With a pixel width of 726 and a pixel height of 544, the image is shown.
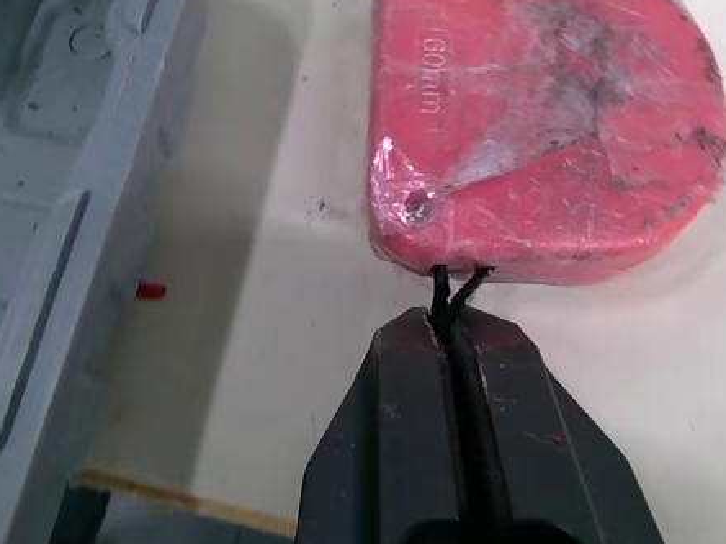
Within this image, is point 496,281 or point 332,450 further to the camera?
point 496,281

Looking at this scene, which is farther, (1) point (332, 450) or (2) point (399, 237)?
(2) point (399, 237)

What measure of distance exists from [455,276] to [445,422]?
37mm

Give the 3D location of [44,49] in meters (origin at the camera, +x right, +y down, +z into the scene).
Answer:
(-0.055, -0.039, 0.113)

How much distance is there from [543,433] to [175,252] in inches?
2.59

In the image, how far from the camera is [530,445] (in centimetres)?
6.1

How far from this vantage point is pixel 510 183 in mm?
93

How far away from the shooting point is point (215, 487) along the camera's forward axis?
0.09 meters

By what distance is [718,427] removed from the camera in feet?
0.32

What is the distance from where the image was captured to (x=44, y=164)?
0.349 ft

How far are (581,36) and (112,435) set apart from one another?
3.76 inches

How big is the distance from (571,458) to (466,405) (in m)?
0.01

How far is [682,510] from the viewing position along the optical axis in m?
0.09

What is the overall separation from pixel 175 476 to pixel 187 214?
1.61 inches

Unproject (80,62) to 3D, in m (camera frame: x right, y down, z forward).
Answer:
(-0.049, -0.036, 0.112)

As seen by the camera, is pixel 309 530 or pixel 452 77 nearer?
pixel 309 530

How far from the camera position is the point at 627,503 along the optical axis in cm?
6.0

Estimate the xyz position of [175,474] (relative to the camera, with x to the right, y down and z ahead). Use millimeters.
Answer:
(-27, 29, 94)

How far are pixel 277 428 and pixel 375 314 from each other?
0.90 inches

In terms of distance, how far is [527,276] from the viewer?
10.0 centimetres

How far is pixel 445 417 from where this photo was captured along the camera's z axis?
69 mm
